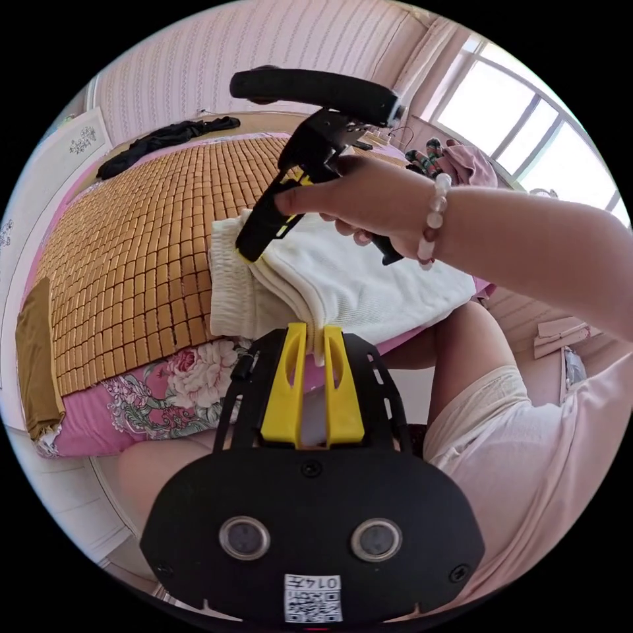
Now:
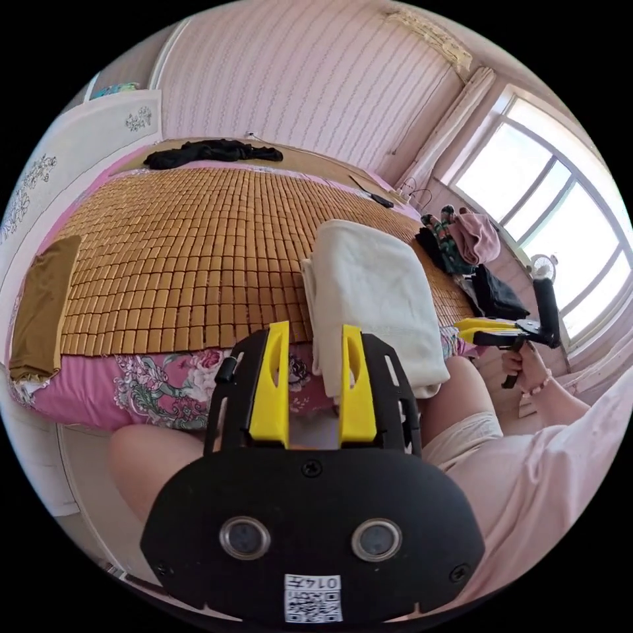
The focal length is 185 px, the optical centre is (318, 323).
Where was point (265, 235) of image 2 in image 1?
[225, 205]
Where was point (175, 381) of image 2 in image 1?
[158, 392]
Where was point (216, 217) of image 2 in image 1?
[170, 204]
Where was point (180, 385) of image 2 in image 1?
[164, 395]
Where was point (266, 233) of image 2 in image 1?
[227, 203]
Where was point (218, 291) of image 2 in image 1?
[180, 283]
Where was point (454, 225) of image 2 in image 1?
[443, 159]
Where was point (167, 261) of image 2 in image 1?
[127, 267]
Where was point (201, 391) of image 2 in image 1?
[184, 397]
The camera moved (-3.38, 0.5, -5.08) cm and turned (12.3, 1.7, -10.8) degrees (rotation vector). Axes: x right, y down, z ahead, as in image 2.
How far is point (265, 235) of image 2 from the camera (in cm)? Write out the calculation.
In image 1: (225, 205)
Lens distortion: too large to triangulate
Depth ≈ 40.9 cm
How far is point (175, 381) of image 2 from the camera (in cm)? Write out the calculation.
In image 1: (158, 392)
Lens distortion: too large to triangulate
Depth ≈ 20.3 cm
